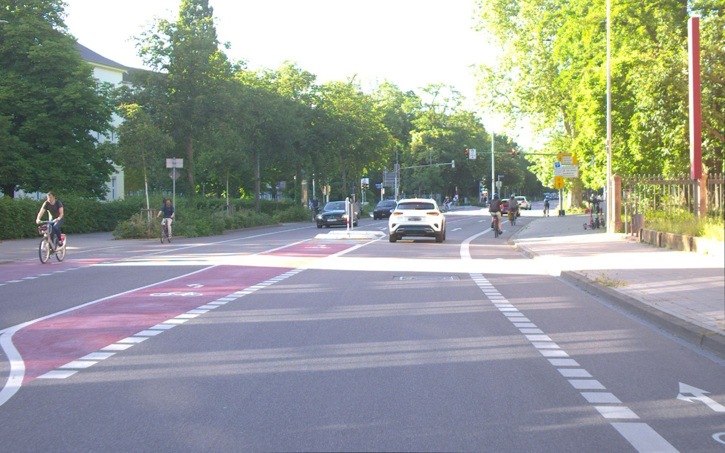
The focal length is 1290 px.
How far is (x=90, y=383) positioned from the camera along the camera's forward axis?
1072 centimetres

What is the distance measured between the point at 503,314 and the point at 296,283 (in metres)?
6.76

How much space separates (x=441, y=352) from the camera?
12950 mm

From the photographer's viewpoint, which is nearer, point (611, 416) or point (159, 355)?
point (611, 416)

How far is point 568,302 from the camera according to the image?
62.7 feet

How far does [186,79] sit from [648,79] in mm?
24080

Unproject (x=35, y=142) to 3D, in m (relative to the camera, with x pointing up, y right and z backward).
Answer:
(3.88, -15.93, -63.49)

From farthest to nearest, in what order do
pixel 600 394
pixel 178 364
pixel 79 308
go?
pixel 79 308 > pixel 178 364 > pixel 600 394

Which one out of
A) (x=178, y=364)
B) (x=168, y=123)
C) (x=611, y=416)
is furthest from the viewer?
(x=168, y=123)

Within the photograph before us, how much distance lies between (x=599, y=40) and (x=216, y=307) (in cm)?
3899

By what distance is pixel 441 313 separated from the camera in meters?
17.4

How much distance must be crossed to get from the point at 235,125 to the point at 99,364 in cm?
4807

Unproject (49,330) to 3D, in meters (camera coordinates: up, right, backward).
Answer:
(-1.23, -3.53, -14.71)

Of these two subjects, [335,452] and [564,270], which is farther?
[564,270]

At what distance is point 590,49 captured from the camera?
61178 mm

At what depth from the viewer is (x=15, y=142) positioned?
195ft

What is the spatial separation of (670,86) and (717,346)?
3193 centimetres

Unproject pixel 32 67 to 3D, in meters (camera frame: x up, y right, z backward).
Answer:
(7.84, -16.78, -66.21)

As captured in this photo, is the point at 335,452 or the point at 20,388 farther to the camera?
the point at 20,388

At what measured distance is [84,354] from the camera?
12.6 m

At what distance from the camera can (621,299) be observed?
18960 millimetres

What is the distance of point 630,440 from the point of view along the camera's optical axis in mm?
8386

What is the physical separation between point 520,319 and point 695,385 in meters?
5.77
